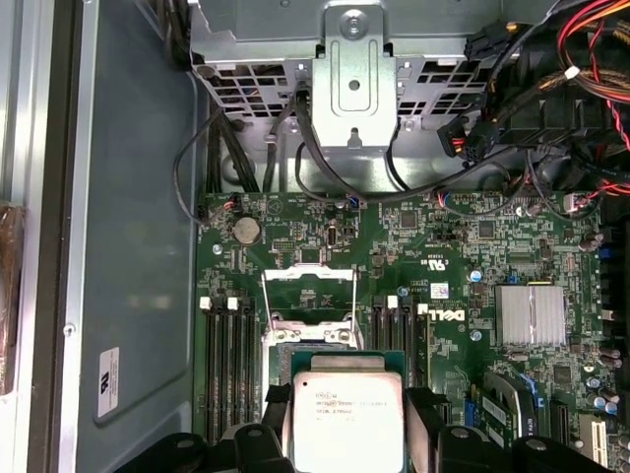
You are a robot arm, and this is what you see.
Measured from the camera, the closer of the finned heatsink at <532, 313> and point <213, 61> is point <213, 61>.
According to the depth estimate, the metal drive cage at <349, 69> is 22 centimeters from the camera.
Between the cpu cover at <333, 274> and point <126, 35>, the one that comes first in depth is point <126, 35>.
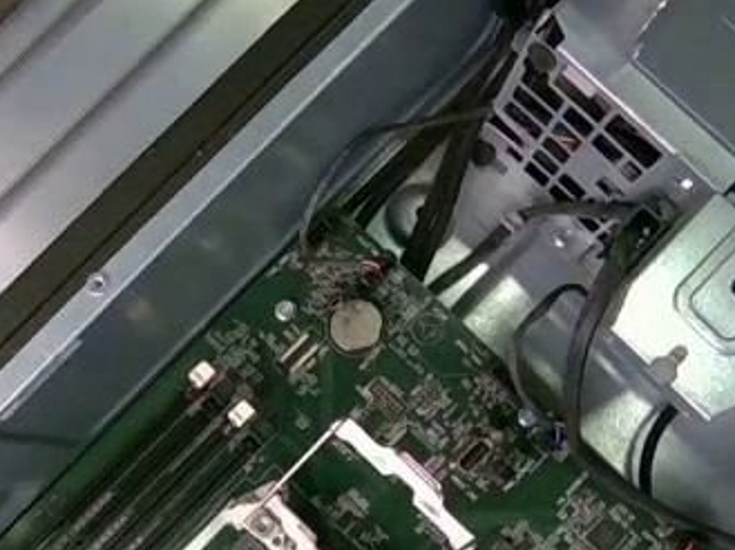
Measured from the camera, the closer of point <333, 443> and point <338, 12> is point <338, 12>.
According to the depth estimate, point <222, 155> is 20 centimeters from the camera.
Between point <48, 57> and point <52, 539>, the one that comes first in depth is point <52, 539>.
